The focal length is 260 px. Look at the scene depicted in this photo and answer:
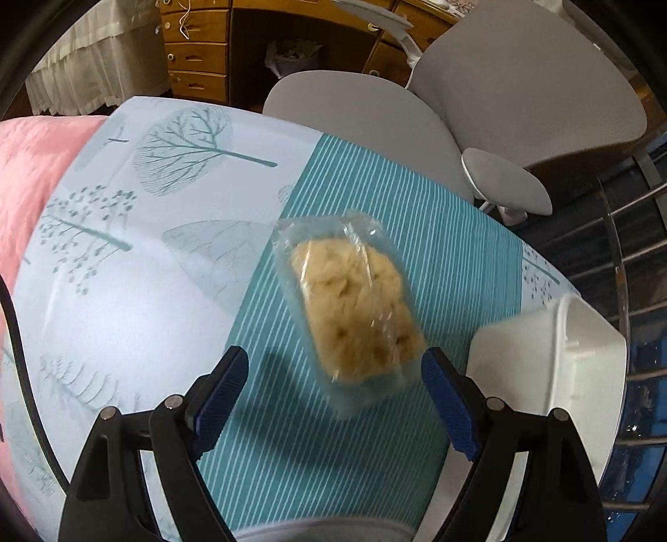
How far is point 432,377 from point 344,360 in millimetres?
45

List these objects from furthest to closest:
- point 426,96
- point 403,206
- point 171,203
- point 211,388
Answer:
point 426,96 > point 403,206 > point 171,203 > point 211,388

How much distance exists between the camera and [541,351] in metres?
0.102

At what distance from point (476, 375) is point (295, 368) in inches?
4.93

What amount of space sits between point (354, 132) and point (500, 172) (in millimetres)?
340

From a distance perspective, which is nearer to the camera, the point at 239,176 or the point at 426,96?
the point at 239,176

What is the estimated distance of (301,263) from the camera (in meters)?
0.131

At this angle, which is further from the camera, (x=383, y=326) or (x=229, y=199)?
(x=229, y=199)

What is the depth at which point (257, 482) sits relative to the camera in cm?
11.8

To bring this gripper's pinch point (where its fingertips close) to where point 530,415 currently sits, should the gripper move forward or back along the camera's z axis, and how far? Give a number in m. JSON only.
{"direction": "back", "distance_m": 0.068}

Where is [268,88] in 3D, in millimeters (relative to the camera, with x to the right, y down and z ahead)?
(-312, -953, 961)

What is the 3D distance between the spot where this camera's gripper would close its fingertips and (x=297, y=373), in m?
0.029

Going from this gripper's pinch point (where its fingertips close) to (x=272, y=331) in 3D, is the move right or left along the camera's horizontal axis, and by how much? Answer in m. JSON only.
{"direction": "left", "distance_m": 0.034}

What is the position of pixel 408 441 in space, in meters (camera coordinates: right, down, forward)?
(0.053, 0.109, 0.147)

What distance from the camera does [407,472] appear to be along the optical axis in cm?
14.1

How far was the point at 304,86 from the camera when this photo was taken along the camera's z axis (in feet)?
1.510

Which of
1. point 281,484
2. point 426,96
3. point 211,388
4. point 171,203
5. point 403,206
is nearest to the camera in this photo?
point 211,388

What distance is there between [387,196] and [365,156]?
4.0 centimetres

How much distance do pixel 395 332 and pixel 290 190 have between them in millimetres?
116

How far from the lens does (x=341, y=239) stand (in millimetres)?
135

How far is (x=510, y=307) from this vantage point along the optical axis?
19.8 cm

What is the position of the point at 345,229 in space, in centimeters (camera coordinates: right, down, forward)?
(0.7, -3.0, 13.9)

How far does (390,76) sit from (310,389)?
0.863 m

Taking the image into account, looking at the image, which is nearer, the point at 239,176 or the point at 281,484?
the point at 281,484

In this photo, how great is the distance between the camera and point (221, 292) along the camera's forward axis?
0.468ft

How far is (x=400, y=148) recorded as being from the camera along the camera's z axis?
47.3cm

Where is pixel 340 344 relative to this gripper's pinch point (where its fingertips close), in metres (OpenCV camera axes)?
(0.005, -0.004, -0.005)
